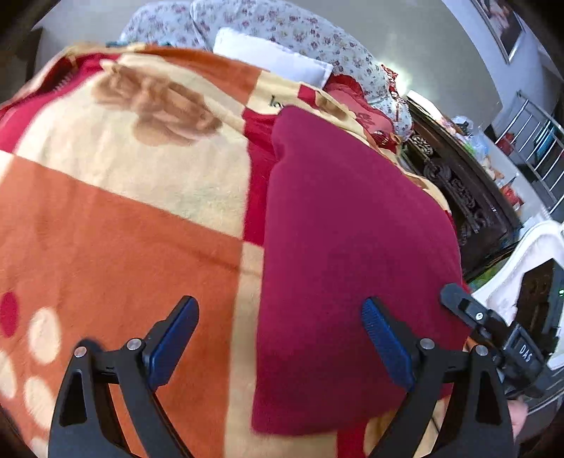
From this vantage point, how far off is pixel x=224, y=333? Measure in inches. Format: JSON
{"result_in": 4.8}
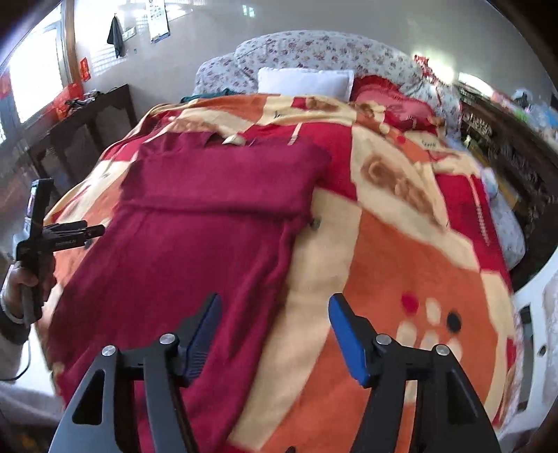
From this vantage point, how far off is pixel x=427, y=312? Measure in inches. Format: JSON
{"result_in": 8.3}
